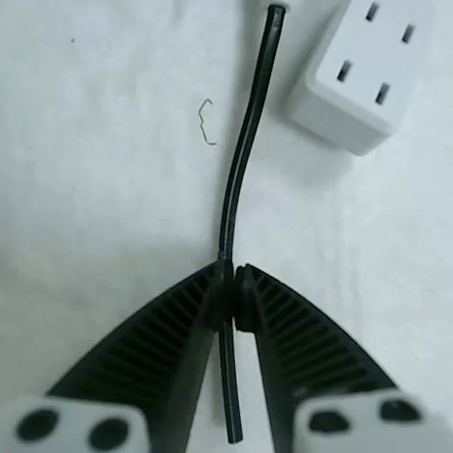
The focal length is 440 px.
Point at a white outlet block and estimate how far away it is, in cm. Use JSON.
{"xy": [363, 68], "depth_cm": 11.4}
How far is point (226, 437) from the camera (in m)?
0.13
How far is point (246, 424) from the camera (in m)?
0.13
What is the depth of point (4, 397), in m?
0.12
